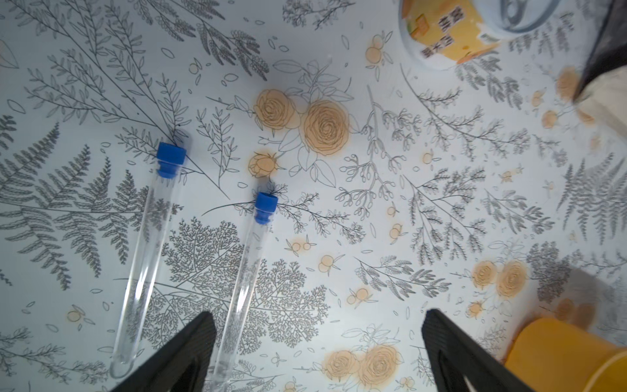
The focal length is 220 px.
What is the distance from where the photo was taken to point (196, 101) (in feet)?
0.492

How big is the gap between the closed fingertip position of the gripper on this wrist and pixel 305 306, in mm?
104

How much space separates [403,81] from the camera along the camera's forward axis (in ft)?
0.597

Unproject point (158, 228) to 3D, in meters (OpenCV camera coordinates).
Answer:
(-0.111, 0.022, 0.154)

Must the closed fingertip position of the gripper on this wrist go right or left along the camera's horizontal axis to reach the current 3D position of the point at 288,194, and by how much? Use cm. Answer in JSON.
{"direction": "left", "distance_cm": 2.2}

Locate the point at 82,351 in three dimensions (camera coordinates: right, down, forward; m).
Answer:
(-0.165, 0.104, 0.155)

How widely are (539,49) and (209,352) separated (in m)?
0.340

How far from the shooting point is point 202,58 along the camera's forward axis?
0.482ft

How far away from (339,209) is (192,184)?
11.2 centimetres

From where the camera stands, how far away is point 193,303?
168 mm

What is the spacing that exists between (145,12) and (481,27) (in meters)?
0.204

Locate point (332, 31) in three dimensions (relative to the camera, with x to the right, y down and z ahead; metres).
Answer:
(0.012, -0.114, 0.163)

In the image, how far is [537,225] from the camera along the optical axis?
0.241 meters

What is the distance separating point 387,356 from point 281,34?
0.921 ft

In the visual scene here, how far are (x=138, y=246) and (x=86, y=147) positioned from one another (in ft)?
0.219

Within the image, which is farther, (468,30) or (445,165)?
(445,165)

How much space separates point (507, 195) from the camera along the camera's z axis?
0.741ft

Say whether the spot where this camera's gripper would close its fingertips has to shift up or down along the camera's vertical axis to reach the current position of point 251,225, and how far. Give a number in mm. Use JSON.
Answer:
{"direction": "up", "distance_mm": 28}

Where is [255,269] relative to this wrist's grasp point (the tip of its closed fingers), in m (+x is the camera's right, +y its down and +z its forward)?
(-0.049, 0.005, 0.079)

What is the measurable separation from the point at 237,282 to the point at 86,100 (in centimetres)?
14.8

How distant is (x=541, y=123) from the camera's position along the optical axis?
0.222 metres

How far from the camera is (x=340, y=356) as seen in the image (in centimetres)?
20.6

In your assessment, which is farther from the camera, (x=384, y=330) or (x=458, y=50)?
(x=384, y=330)

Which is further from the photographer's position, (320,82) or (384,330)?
(384,330)

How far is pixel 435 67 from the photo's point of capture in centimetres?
17.9
